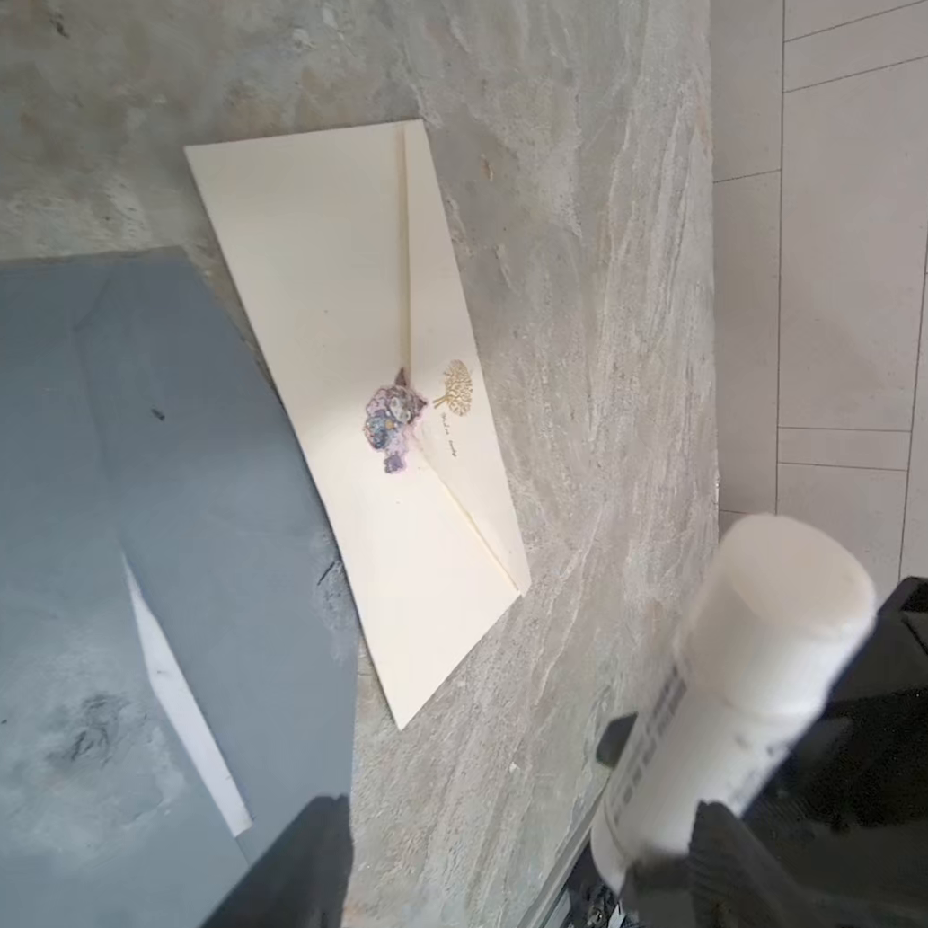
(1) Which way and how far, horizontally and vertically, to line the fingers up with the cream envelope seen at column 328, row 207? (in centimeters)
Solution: left 6.7 / up 7.3
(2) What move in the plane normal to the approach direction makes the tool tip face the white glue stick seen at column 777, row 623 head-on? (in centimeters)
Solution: right 3.9 / up 2.9
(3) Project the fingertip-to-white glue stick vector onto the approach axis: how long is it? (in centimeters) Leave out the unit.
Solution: 1.0
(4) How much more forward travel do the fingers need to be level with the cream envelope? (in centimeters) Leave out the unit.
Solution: 17.4
